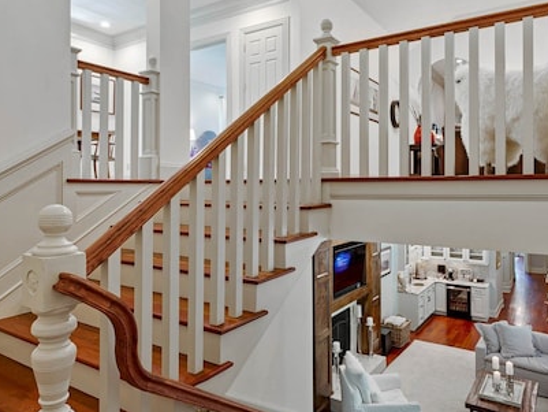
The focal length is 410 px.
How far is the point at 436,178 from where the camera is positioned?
6.85ft

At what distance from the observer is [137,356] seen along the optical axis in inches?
47.7

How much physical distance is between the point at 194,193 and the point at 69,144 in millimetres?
1446

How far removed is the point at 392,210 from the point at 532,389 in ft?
13.5

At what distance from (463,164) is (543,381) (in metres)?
4.17

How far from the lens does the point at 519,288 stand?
11.1m

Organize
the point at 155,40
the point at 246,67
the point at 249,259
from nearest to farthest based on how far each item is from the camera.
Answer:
the point at 249,259 → the point at 155,40 → the point at 246,67

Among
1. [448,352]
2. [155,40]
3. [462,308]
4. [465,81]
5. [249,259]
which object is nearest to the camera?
[249,259]

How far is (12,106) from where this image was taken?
2326 millimetres

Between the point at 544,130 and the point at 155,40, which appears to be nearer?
the point at 544,130

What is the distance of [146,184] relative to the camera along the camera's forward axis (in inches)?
110

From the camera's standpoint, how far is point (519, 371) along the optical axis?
5.54 metres

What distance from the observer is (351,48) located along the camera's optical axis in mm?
2376

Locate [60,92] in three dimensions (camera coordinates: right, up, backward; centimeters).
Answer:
(-129, 69, -254)

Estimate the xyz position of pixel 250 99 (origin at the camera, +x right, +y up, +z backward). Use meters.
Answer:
(-0.28, 1.30, -5.00)

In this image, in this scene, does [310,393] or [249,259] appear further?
[310,393]

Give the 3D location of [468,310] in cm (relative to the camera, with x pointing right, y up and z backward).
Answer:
(411, -219, -865)

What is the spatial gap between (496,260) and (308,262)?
28.5ft

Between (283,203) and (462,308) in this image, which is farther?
(462,308)

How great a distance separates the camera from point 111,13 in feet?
18.2

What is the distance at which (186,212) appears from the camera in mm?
2655

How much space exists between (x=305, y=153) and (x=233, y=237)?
2.48ft

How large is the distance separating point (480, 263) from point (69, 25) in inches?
345
